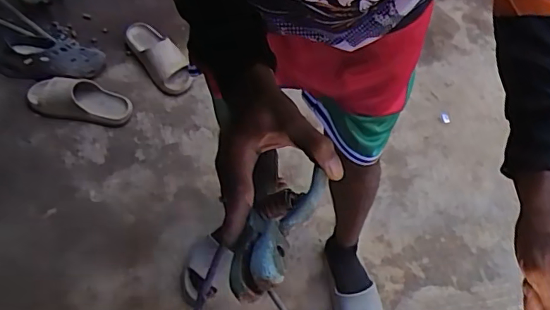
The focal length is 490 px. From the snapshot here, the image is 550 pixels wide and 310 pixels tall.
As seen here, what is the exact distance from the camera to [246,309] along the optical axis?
1.23 m

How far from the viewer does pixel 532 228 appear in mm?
349

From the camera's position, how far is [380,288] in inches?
50.78

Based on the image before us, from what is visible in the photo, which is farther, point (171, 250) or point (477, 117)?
point (477, 117)

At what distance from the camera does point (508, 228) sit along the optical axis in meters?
1.43

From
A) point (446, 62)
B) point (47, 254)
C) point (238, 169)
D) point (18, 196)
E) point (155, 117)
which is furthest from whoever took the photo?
point (446, 62)

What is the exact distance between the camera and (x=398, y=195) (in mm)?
1450

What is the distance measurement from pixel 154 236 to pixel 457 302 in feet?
2.71

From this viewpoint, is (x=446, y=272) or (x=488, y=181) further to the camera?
(x=488, y=181)

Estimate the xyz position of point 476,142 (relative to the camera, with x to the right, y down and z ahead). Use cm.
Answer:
(64.9, -4.2, 158.4)

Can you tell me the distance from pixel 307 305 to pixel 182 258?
350mm

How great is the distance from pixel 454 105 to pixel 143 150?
1019 millimetres

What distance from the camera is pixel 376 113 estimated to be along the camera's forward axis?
0.79 meters

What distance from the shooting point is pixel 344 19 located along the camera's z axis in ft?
1.44

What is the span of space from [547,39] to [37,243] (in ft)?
4.18

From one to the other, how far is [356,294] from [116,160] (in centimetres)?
78.2

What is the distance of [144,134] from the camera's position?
1.50 metres

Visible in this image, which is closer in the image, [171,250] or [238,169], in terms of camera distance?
[238,169]

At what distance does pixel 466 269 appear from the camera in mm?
1351

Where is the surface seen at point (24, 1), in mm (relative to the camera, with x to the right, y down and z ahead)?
(-852, -522, 1673)

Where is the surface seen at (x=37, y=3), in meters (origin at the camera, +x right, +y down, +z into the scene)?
(-0.817, -0.521, 1.691)

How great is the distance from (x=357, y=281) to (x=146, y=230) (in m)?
0.58

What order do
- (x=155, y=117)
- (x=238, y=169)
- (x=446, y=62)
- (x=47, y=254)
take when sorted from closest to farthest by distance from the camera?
(x=238, y=169), (x=47, y=254), (x=155, y=117), (x=446, y=62)
